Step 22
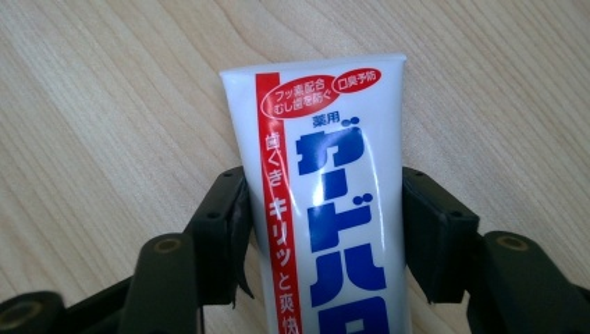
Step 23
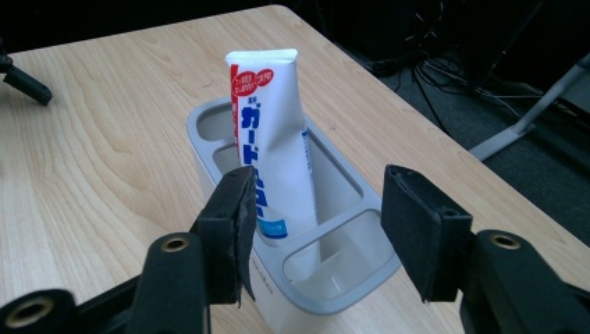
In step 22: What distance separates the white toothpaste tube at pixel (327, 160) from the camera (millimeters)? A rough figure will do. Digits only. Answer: 78
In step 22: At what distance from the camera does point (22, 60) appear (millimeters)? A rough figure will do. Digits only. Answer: 110
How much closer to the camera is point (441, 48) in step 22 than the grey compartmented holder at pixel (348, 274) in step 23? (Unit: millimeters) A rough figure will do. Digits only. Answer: 107
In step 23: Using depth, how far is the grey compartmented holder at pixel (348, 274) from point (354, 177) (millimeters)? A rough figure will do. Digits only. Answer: 82
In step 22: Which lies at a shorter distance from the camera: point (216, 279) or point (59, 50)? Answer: point (216, 279)
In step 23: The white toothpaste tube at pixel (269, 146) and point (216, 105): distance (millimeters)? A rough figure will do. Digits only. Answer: 62
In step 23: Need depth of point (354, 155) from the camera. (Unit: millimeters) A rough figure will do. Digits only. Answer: 349
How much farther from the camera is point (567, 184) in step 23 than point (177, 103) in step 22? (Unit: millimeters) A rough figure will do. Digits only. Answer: 1214
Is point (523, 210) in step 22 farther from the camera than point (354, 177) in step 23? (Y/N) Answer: N.
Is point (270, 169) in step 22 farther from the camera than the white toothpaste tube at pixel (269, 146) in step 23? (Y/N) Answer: N.
